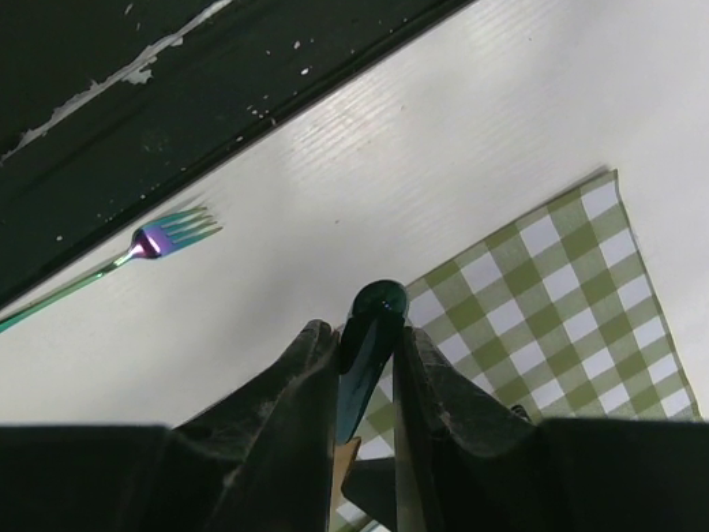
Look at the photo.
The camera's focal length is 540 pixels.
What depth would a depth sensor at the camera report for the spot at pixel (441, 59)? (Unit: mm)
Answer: 320 millimetres.
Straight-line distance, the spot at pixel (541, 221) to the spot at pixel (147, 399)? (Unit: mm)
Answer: Around 312 millimetres.
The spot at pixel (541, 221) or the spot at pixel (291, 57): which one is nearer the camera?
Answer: The spot at pixel (291, 57) is closest.
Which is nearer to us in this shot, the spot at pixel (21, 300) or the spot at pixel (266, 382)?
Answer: Should be the spot at pixel (266, 382).
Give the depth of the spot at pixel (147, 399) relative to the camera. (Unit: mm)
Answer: The camera is 392 millimetres from the spot at pixel (147, 399).
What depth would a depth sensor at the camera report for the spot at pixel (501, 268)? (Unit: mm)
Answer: That's 390 millimetres.
